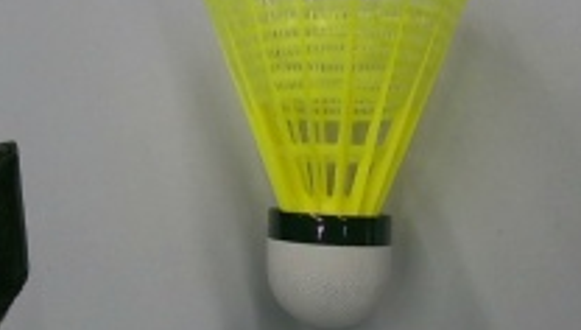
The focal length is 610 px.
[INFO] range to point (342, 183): 125 millimeters
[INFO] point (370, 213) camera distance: 128 millimeters
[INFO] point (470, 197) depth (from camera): 150 millimeters
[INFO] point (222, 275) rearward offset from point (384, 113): 27 millimeters
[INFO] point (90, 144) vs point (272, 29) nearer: point (272, 29)
